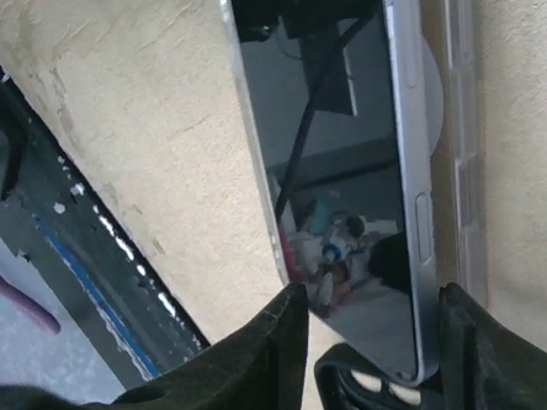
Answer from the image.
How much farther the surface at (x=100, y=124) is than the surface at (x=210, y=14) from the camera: 3.1 in.
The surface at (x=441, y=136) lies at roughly 5.3 in from the camera.
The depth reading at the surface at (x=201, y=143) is 8.3 in.
